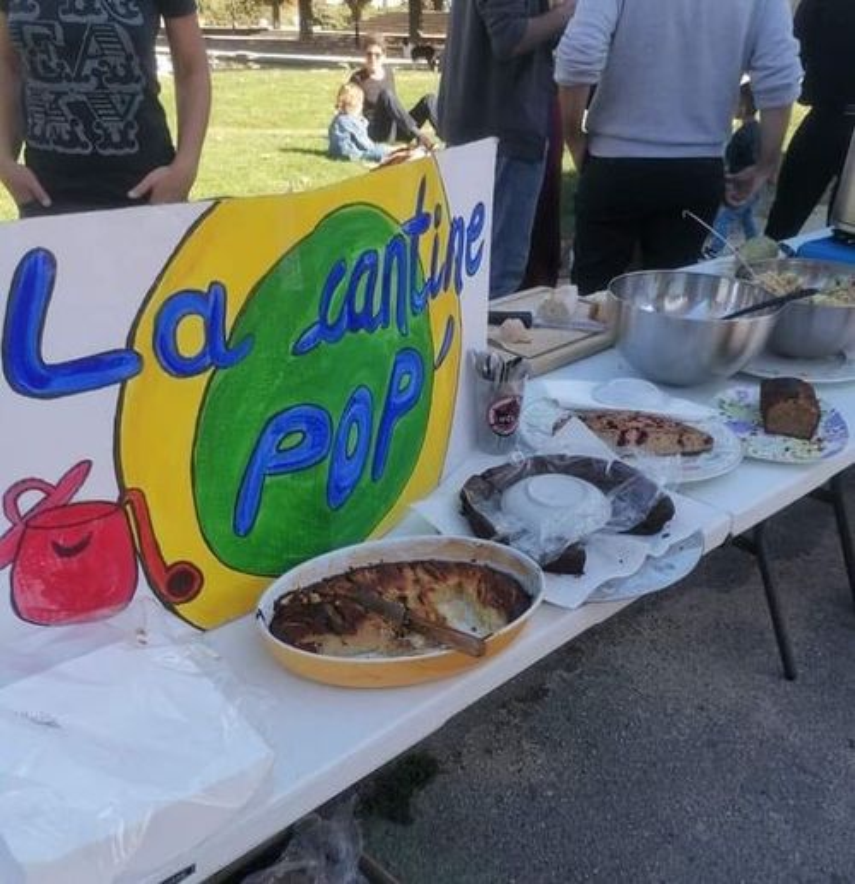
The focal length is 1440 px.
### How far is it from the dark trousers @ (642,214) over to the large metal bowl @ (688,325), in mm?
Roughly 1223mm.

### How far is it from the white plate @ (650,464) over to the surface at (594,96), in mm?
Roughly 1564mm.

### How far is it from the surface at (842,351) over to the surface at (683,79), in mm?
Roughly 901mm.

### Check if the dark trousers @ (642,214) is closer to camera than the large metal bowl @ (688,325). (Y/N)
N.

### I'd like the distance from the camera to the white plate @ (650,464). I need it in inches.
Roughly 83.1in.

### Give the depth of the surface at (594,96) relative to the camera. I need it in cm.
Roughly 341.9cm.

